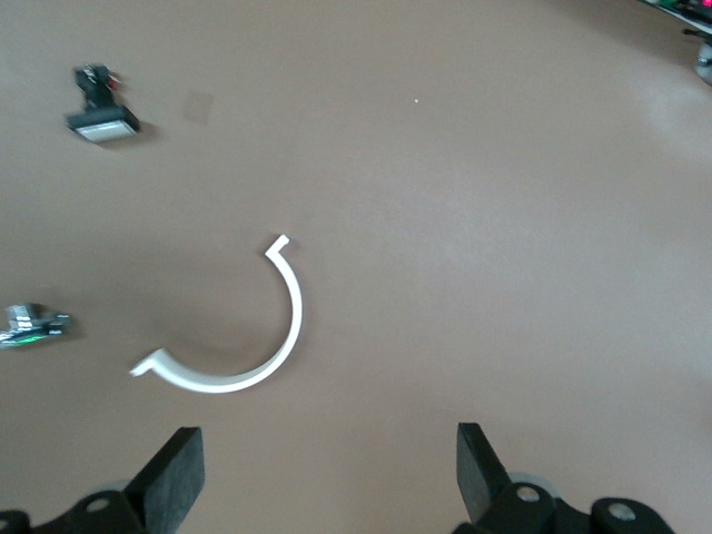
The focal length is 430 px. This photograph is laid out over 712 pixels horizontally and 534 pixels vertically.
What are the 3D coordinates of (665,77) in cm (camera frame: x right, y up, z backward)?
(34.0, 21.6, -47.4)

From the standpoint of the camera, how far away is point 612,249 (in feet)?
1.600

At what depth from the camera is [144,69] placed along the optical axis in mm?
399

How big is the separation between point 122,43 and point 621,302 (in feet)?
1.923

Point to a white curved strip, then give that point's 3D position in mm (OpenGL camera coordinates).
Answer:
[296, 315], at (-62, -43, -428)

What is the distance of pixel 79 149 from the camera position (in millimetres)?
398

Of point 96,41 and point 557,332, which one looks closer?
point 96,41

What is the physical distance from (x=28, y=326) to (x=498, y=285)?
46.4 cm

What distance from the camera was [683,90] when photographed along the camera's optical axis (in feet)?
1.571

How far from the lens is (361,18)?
0.423 m

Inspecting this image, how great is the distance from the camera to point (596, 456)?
511 mm

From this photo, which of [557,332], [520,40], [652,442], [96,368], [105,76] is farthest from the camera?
[652,442]

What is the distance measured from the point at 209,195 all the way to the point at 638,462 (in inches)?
22.95

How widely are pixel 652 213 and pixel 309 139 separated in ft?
1.298

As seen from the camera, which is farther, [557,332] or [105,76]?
[557,332]

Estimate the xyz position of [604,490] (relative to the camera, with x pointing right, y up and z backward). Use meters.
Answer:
(0.297, -0.264, -0.517)

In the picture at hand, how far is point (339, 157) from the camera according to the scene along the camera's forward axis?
0.434 metres

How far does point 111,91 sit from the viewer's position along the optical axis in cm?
39.5
